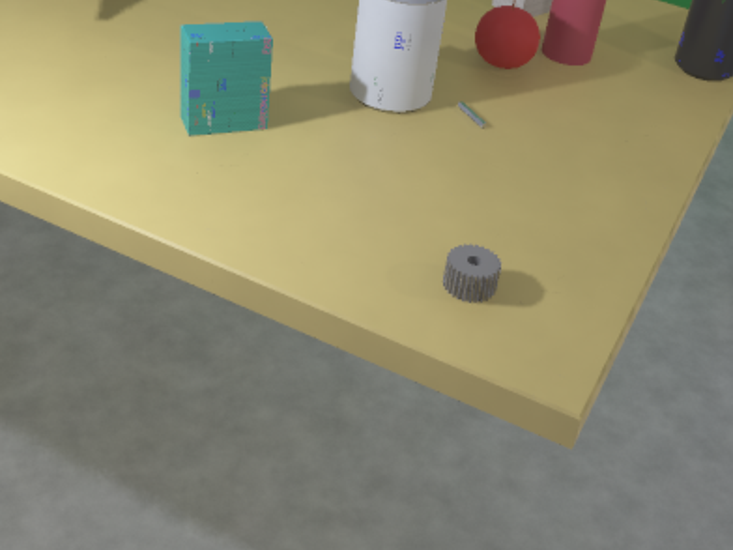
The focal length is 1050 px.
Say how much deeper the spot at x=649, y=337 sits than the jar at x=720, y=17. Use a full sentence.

The extra depth of the spot at x=649, y=337 over the jar at x=720, y=17 is 43.0 inches.

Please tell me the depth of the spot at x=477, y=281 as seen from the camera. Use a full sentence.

Relative to the camera, the spot at x=477, y=281 sits at a depth of 27.9 inches.

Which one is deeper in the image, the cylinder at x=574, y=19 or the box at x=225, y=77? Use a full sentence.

Comparing the box at x=225, y=77 with the cylinder at x=574, y=19, the object at greater depth is the cylinder.

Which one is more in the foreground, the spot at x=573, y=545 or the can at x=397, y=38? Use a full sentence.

Of the spot at x=573, y=545 and the can at x=397, y=38, the shallower in depth is the can at x=397, y=38.

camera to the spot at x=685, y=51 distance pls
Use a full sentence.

The distance between the lens and the spot at x=685, y=51 is 40.5 inches.

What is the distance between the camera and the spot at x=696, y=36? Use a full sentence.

The camera's distance to the spot at x=696, y=36 comes out to 39.8 inches.

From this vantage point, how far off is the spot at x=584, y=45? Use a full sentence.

The distance from the camera to the spot at x=584, y=45 is 40.0 inches.

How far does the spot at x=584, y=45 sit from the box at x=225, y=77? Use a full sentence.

The box at x=225, y=77 and the spot at x=584, y=45 are 15.2 inches apart.

